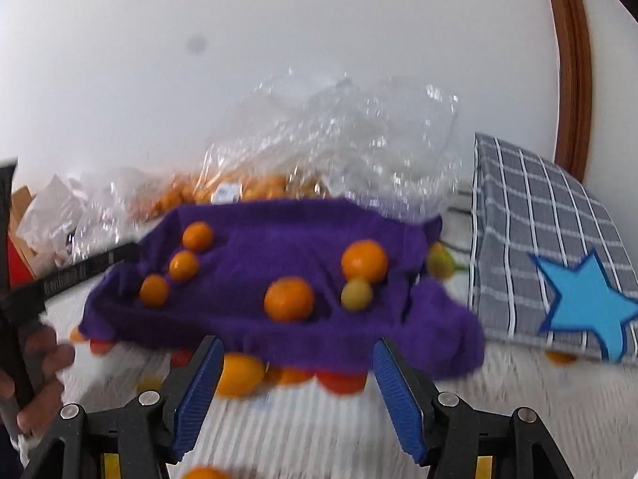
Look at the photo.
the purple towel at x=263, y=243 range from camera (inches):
13.9
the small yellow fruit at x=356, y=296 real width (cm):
2.6
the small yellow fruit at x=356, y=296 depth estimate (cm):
23.5
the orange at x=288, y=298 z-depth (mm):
231
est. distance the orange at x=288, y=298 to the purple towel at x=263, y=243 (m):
0.138
